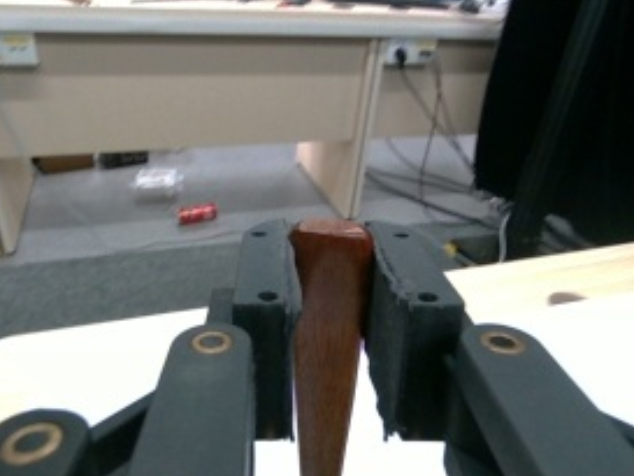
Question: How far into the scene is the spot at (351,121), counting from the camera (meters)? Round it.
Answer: ~1.8 m

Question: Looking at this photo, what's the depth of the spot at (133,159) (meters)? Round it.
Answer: ~2.2 m

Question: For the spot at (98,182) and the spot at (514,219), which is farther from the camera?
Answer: The spot at (98,182)

